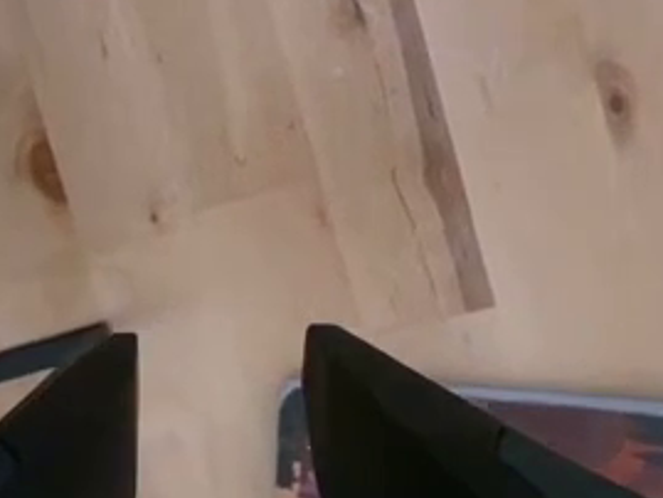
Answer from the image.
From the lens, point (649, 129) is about 0.27 metres away.
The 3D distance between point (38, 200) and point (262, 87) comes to 0.09 metres.
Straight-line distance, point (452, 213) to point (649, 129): 0.06 metres.
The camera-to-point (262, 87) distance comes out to 0.27 metres.
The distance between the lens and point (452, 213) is 0.28 metres.
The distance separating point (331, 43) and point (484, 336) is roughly 0.11 metres.
